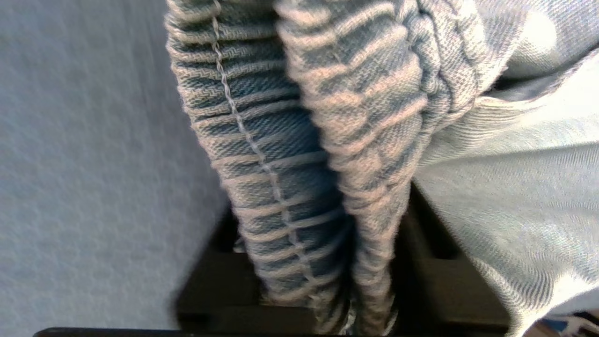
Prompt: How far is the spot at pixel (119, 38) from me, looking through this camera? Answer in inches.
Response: Depth: 4.4 inches.

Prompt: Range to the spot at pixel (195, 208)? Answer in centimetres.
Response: Somewhere near 13.9 centimetres.

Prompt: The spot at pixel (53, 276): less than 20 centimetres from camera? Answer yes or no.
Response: Yes

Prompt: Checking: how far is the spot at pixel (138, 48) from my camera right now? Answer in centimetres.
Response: The spot at pixel (138, 48) sits about 11.5 centimetres away.

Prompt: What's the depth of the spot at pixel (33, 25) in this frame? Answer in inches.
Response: Estimated at 4.1 inches.

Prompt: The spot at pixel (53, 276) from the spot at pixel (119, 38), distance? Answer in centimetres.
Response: Around 10.4 centimetres.

